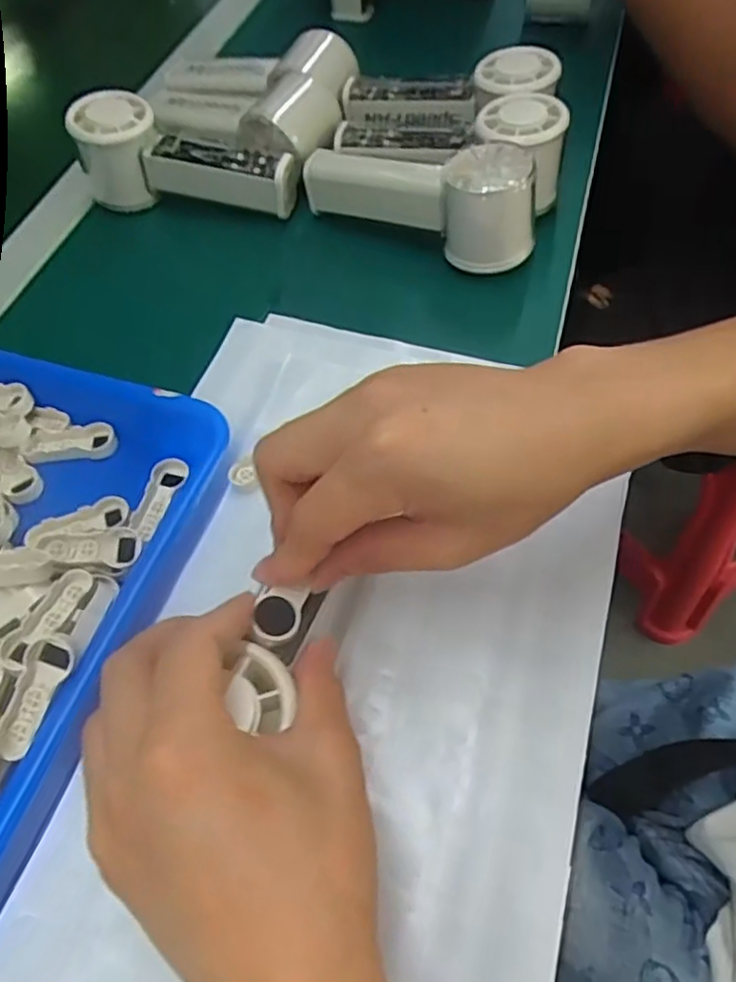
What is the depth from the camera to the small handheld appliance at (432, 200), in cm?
43.5
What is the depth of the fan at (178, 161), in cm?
46.2
